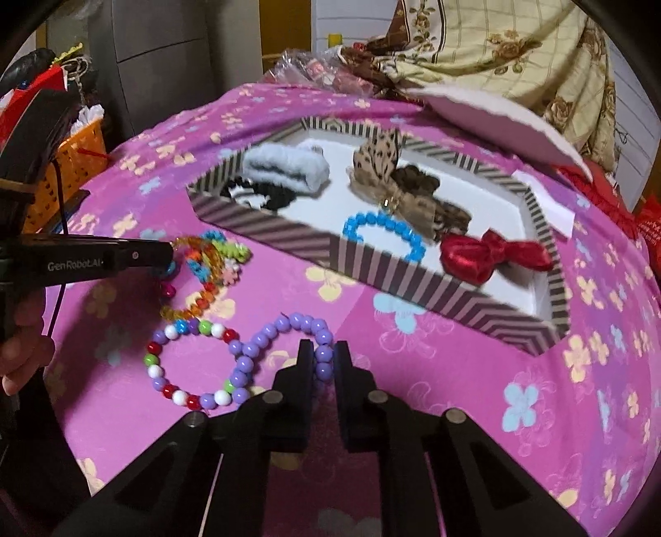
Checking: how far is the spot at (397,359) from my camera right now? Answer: 14.3 centimetres
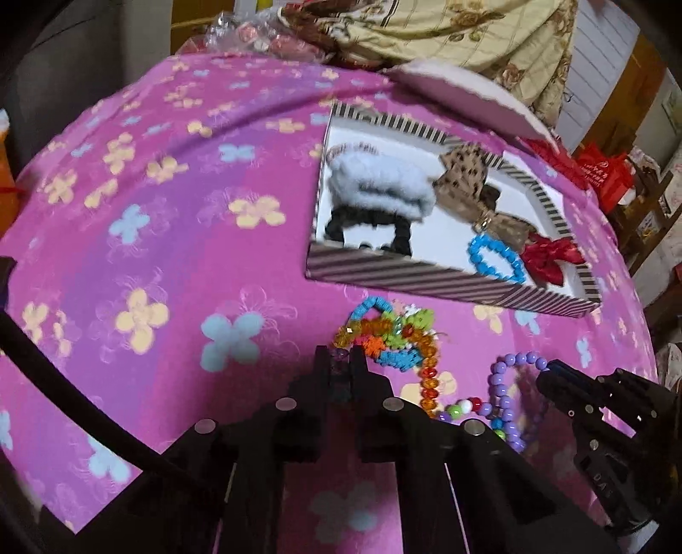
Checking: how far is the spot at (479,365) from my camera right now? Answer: 16.1 centimetres
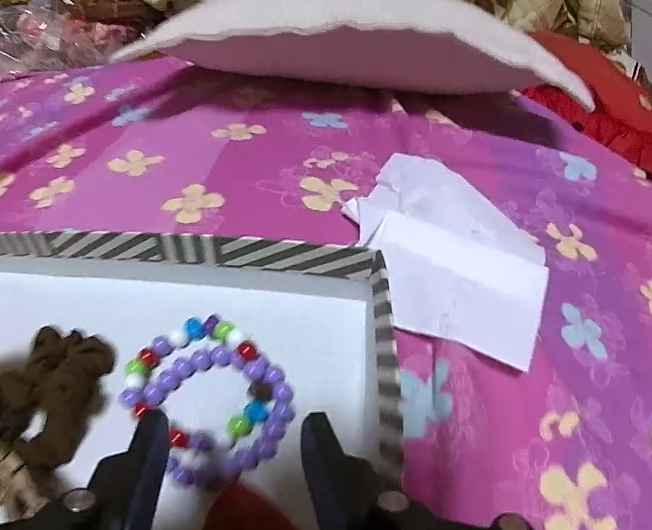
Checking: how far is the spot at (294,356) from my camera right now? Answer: 19.0 centimetres
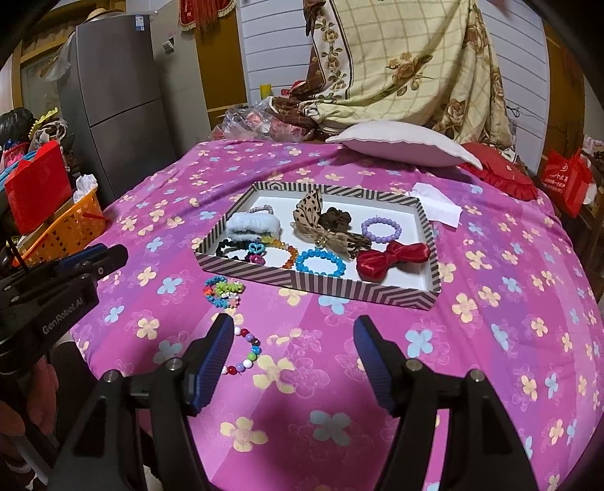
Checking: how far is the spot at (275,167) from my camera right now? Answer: 56.1 centimetres
